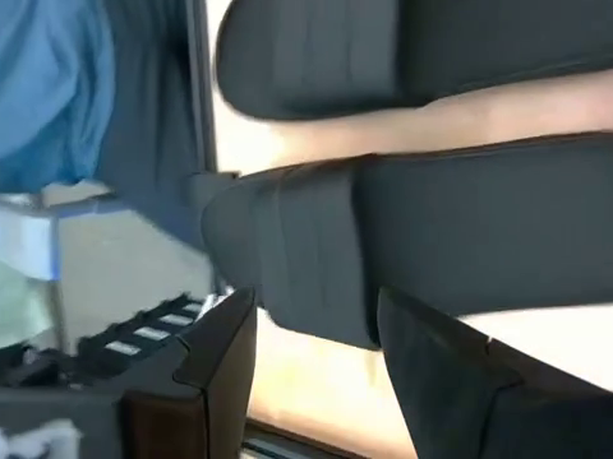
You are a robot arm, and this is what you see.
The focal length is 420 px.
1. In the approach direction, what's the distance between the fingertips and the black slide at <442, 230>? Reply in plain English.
4.4 in.
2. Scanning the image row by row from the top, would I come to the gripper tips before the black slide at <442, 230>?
No.
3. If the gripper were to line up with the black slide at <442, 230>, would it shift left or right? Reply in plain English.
Right, no doubt.
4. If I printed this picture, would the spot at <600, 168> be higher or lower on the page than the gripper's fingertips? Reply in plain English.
In the picture, the spot at <600, 168> appears higher than the gripper's fingertips.
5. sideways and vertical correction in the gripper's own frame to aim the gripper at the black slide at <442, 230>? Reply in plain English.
Shift 3.1 in to the right and 0.8 in down.
